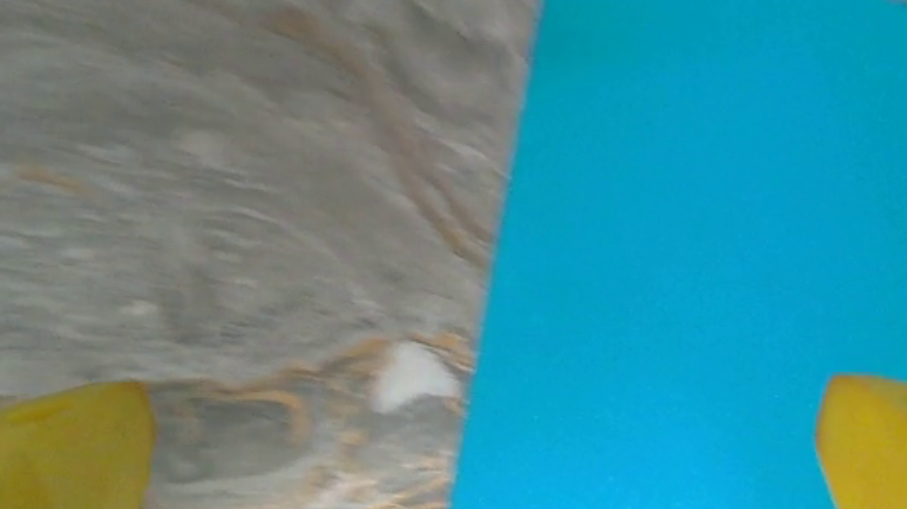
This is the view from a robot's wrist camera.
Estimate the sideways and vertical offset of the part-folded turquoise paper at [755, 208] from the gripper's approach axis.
Right 0.079 m / down 0.021 m.
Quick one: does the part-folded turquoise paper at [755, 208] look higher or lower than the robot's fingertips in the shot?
Higher.
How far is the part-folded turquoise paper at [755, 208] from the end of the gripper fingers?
0.128 m.
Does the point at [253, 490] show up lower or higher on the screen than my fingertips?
Lower.
